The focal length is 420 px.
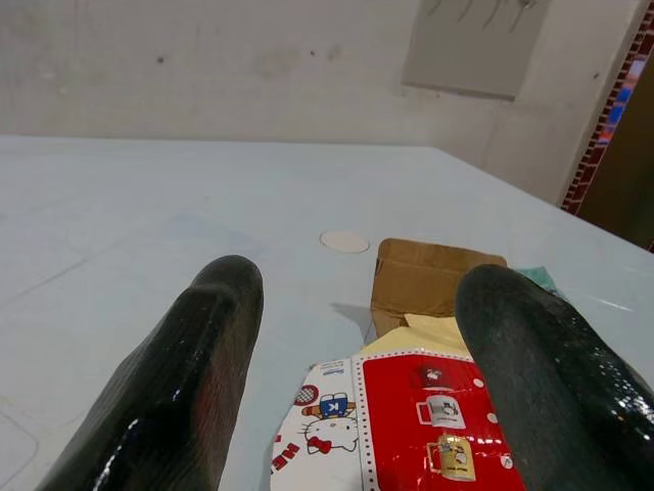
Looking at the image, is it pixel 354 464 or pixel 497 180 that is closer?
pixel 354 464

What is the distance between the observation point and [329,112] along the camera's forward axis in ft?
2.724

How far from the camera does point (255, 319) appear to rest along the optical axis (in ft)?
0.326

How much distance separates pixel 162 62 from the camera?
0.662 metres

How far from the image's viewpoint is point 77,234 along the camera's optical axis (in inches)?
14.40

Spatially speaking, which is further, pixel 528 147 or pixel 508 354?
pixel 528 147

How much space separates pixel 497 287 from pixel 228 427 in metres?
0.061

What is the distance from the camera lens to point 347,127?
2.775ft

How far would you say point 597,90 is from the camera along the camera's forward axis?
0.994 meters

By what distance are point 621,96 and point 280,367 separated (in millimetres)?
1117

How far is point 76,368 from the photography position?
23.1 centimetres

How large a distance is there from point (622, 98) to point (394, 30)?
1.993ft

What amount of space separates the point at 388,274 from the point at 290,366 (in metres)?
0.095

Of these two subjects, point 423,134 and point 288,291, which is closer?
point 288,291

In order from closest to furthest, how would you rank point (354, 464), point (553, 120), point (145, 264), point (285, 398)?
1. point (354, 464)
2. point (285, 398)
3. point (145, 264)
4. point (553, 120)

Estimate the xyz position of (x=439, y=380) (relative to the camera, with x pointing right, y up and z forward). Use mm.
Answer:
(58, -72, 220)

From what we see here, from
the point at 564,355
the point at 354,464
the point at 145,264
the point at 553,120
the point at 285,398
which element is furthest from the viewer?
the point at 553,120

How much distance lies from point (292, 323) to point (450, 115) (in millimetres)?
738

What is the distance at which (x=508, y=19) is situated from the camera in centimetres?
83.1

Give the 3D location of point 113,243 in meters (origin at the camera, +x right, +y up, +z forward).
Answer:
(-0.189, 0.000, 0.359)

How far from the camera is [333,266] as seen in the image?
0.369 m

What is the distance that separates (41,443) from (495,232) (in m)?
0.464

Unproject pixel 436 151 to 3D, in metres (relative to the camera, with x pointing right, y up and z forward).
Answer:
(0.221, 0.194, 0.867)
